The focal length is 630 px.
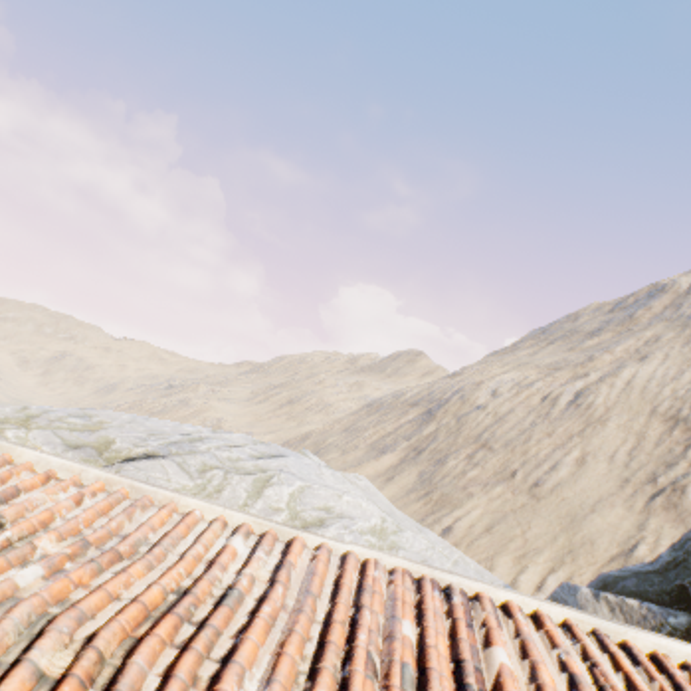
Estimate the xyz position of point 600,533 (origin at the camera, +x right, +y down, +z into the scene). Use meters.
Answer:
(13.26, 10.15, 34.22)

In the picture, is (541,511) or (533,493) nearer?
(541,511)

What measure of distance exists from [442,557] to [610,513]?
20.2 metres

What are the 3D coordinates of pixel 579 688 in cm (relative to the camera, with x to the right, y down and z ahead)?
(122, 183, 334)

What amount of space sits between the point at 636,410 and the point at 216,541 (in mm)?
47977

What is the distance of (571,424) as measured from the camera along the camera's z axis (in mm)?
47184

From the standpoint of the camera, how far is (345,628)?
3356 millimetres

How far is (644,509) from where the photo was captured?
3522 centimetres

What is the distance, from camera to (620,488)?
126ft

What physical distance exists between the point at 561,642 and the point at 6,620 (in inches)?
121

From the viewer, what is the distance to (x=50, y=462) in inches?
173

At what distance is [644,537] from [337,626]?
34018mm

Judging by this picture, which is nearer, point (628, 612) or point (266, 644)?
point (266, 644)

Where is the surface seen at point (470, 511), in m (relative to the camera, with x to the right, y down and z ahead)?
(7.43, 10.38, 38.86)

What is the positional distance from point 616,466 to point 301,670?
41.9 m

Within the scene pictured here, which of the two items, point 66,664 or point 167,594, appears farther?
point 167,594

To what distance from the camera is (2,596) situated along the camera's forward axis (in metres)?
2.76

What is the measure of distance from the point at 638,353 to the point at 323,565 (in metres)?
58.7

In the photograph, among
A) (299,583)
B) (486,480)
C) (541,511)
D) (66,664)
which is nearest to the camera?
(66,664)

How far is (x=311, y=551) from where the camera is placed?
4202 millimetres

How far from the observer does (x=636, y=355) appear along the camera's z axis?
2237 inches

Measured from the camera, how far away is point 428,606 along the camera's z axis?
148 inches

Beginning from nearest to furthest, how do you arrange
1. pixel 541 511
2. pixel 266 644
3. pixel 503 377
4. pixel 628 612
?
pixel 266 644 → pixel 628 612 → pixel 541 511 → pixel 503 377
